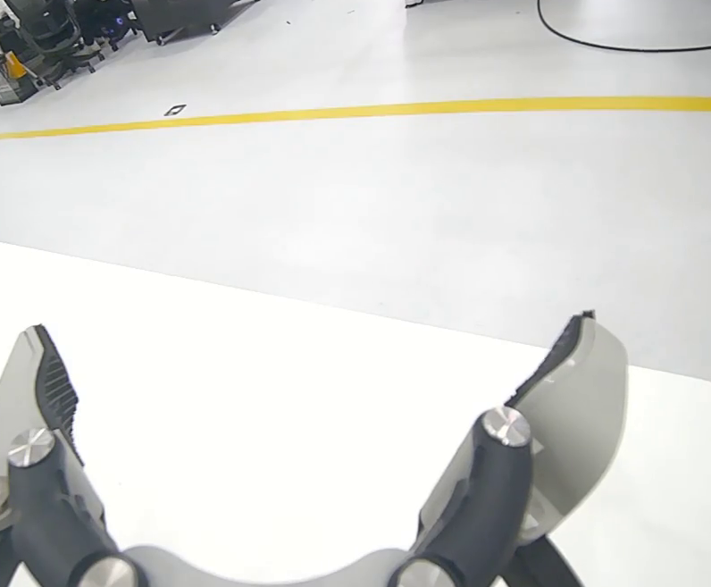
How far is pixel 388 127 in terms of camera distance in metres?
1.766

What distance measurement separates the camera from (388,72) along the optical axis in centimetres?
208.7

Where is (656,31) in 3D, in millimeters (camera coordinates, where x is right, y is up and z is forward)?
(1250, 1086, 1863)

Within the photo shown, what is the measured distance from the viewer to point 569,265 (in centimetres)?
115.9

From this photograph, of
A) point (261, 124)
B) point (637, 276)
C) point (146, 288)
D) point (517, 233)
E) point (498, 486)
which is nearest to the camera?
point (498, 486)

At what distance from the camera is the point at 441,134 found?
1654mm

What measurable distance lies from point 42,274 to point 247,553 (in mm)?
500

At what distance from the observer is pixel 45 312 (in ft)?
1.596

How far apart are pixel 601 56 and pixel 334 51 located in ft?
4.375

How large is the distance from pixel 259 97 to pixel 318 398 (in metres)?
2.212

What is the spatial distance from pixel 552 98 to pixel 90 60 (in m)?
3.530

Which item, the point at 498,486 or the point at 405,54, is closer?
the point at 498,486

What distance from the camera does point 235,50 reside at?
2750 millimetres

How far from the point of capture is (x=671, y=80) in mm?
1607

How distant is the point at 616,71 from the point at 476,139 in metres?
0.653

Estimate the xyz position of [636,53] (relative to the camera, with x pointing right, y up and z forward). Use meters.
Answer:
(1.108, 0.948, 1.779)

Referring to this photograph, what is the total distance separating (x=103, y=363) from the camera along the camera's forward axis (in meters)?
0.417

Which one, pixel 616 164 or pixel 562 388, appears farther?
pixel 616 164

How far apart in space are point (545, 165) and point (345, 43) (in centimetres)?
160.4

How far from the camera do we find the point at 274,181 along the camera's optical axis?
166.3 centimetres

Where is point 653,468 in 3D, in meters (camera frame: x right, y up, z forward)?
(0.184, -0.109, 0.279)

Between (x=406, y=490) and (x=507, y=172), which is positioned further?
(x=507, y=172)

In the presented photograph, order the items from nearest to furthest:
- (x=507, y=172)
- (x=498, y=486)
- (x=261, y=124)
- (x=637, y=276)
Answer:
(x=498, y=486) < (x=637, y=276) < (x=507, y=172) < (x=261, y=124)
